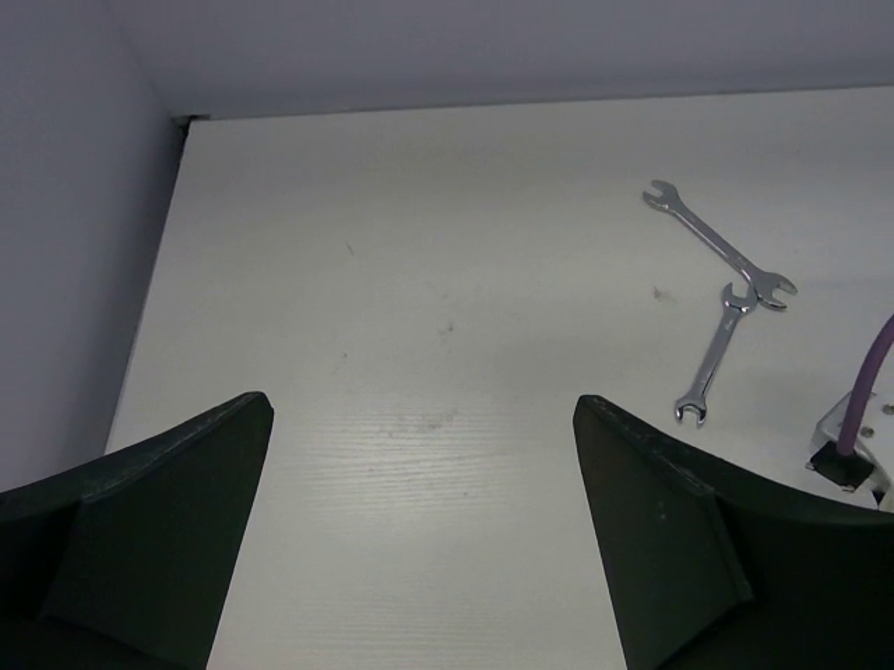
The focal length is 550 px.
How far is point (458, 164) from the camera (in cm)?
57.3
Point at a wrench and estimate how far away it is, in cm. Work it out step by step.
Location: (764, 282)
Edges: (658, 195), (774, 290)
Size in the image = √((774 - 658)² + (290 - 195)²) = 150 px
True size ≈ 13.9 cm
Depth = focal length · true size / size in the image = 550 · 13.9 / 150 = 51.0 cm
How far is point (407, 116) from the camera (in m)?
0.612
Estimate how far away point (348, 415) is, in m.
0.453
